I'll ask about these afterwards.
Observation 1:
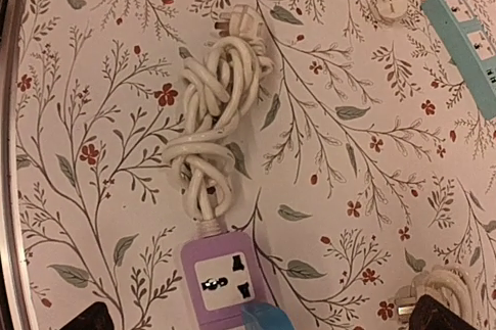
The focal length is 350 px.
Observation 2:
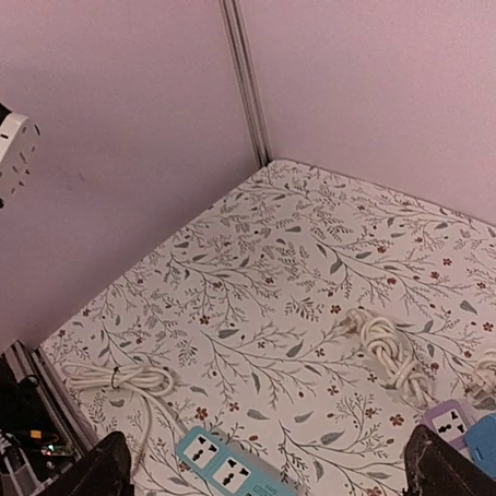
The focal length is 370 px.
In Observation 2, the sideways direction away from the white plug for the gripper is right.
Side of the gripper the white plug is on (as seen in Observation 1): right
